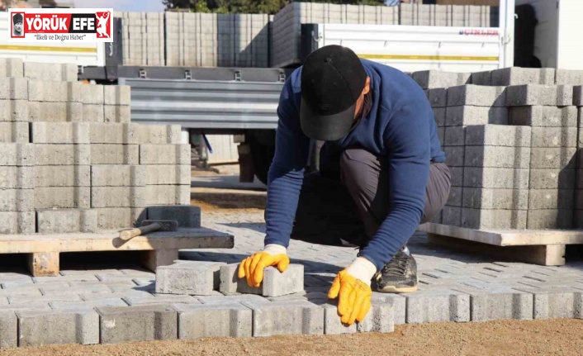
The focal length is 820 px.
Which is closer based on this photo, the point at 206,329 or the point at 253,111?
the point at 206,329

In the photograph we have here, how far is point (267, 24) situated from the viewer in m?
12.1

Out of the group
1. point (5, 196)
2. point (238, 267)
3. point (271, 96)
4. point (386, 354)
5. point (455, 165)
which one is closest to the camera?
point (386, 354)

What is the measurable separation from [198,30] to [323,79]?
847 centimetres

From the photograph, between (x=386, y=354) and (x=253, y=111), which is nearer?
(x=386, y=354)

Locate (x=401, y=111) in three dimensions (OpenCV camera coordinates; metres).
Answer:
(0.52, -0.31, 3.89)

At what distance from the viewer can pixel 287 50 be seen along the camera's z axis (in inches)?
438

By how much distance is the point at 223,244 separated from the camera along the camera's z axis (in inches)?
214

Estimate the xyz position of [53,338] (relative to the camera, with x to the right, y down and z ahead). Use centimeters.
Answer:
(-104, 70, 355)

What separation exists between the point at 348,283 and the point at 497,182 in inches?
101

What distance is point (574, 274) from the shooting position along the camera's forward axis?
17.4 ft

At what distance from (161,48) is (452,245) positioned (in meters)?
6.30

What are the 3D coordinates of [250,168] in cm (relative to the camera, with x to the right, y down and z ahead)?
(-80, -19, 1598)

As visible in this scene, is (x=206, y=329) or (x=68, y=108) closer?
(x=206, y=329)

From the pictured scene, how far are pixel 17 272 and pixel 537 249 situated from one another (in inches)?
139

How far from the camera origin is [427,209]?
4312mm

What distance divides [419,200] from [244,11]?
1216 inches

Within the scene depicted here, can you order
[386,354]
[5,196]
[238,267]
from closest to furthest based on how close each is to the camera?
[386,354] < [238,267] < [5,196]

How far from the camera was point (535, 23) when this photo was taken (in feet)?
39.7

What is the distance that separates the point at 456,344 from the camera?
374cm

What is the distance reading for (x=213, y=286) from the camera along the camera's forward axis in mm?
4254

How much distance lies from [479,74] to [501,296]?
3044mm

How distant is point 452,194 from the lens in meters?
6.24
